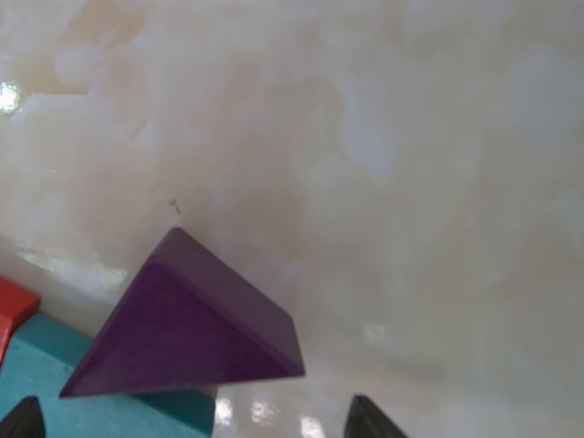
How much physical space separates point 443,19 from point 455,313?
7.3 cm

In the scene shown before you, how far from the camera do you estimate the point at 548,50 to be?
0.377 ft

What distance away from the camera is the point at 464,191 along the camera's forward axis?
0.389 ft

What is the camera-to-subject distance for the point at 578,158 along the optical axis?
120 mm

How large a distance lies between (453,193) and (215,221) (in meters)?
0.064

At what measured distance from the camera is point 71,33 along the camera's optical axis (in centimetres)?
9.8

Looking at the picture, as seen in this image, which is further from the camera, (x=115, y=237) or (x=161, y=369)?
(x=115, y=237)

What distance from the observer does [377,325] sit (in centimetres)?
12.2

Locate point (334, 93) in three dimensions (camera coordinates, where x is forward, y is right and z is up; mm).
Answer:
(110, 10, 31)

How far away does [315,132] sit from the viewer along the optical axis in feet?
0.365

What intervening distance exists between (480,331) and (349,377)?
0.037 m

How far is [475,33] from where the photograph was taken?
0.367ft

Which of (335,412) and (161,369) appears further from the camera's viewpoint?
(335,412)

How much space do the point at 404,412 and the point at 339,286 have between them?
0.130 feet

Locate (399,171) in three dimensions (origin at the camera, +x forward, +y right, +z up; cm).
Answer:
(11.6, 2.7, 1.2)

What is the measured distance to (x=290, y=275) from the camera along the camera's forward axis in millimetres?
117
